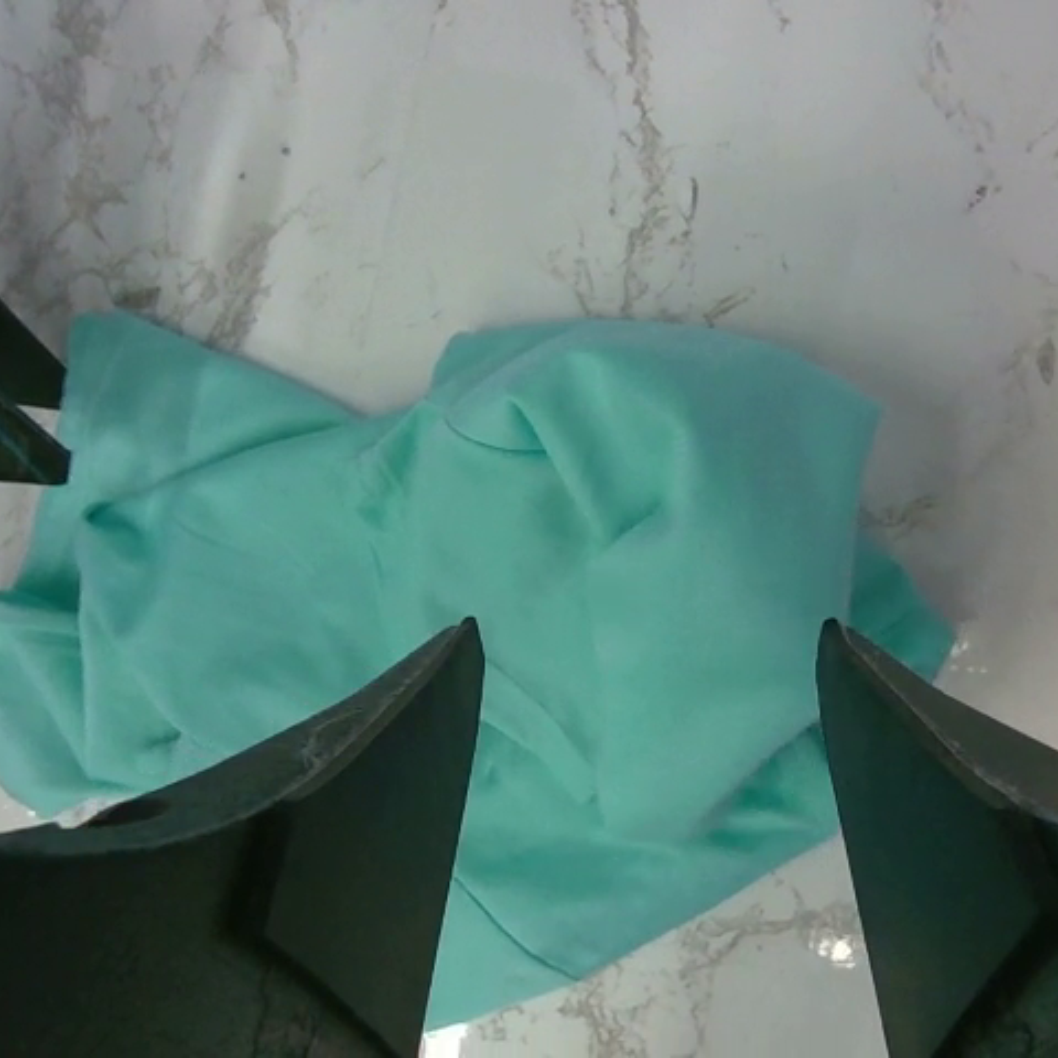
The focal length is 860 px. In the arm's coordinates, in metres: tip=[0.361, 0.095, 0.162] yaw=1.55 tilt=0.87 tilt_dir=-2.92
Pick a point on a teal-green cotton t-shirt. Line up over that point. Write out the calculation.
Teal-green cotton t-shirt: at (620, 494)
Going straight down, the gripper lands at: (734, 600)
Offset right in the image ≈ -0.033 m
Offset up in the image ≈ 0.028 m
Image right, in the arm's axes = (cos(yaw), sin(yaw)) = (cos(1.55), sin(1.55)) = (0.021, 1.000)
Image up, in the arm's axes = (-sin(yaw), cos(yaw)) = (-1.000, 0.021)
Move = offset right × image right + offset up × image up = -0.033 × (0.021, 1.000) + 0.028 × (-1.000, 0.021) = (-0.029, -0.032) m
New position = tip + move = (0.361, 0.095) + (-0.029, -0.032) = (0.332, 0.063) m
Length of the move = √((-0.029)² + (-0.032)²) = 0.043 m
Already lined up (within 0.02 m)? 0.043 ≥ 0.02, so no
